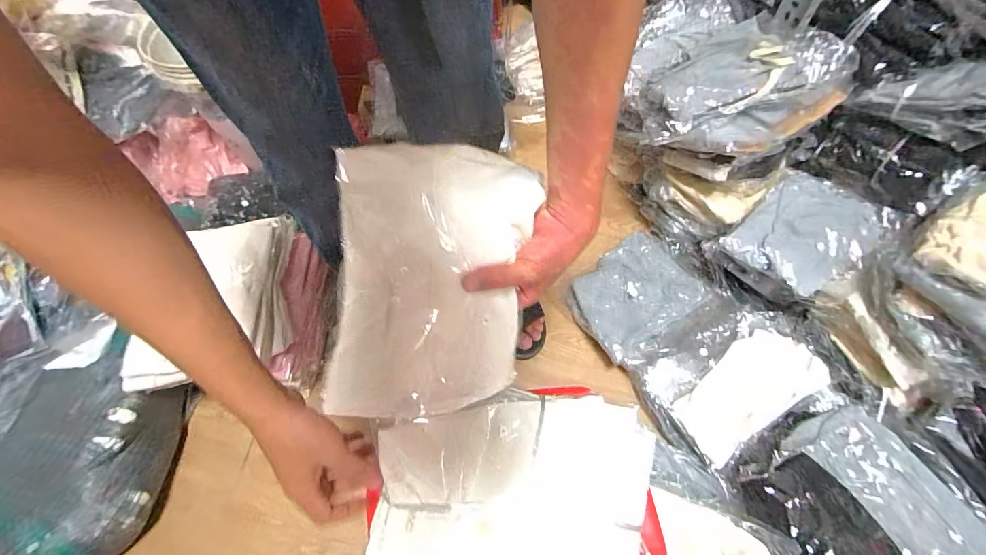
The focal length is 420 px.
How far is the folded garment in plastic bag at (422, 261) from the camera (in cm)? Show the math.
Endpoints: (429, 145), (429, 416)
Real size ≈ 26.2 cm
Apparent size = 416 - 145 = 271 px
Depth = focal length × real size / apparent size = 420 × 26.2 / 271 = 40.6 cm
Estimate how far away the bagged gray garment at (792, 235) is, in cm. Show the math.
Endpoints: (717, 248), (887, 210)
Real size ≈ 29.9 cm
Apparent size = √((887 - 717)² + (248 - 210)²) = 174 px
Depth = focal length × real size / apparent size = 420 × 29.9 / 174 = 72.2 cm
